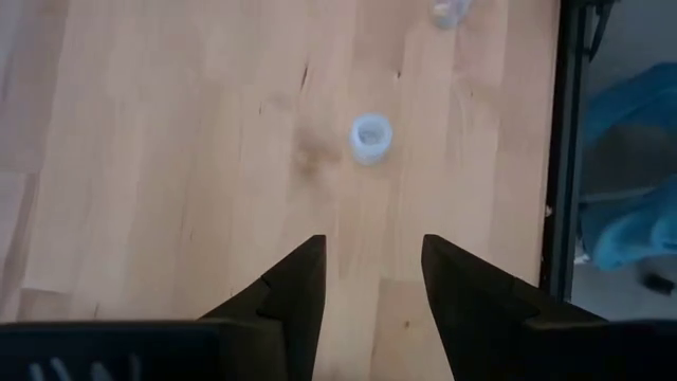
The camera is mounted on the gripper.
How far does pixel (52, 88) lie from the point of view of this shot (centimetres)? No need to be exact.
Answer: 33 cm
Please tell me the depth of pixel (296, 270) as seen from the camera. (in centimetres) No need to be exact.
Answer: 8 cm
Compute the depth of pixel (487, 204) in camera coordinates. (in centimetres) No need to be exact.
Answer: 32 cm
